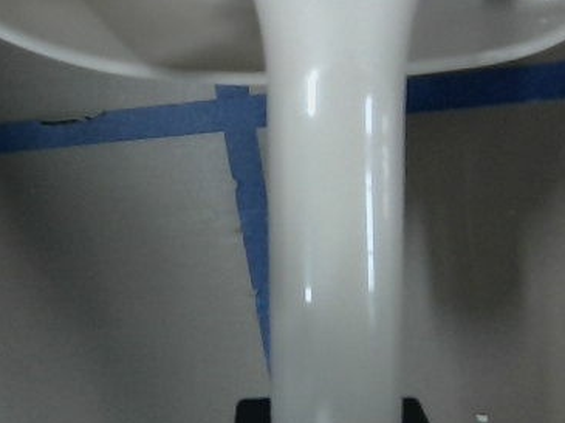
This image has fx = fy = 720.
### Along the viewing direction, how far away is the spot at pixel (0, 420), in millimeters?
about 271 mm

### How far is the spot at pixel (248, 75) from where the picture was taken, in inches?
about 6.9 in

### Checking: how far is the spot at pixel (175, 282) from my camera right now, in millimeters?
about 230 mm

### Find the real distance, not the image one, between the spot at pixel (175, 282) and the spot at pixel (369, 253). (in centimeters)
about 11.9 cm

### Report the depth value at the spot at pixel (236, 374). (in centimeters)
about 23.9 cm

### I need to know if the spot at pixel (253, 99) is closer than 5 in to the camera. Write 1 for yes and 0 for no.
0

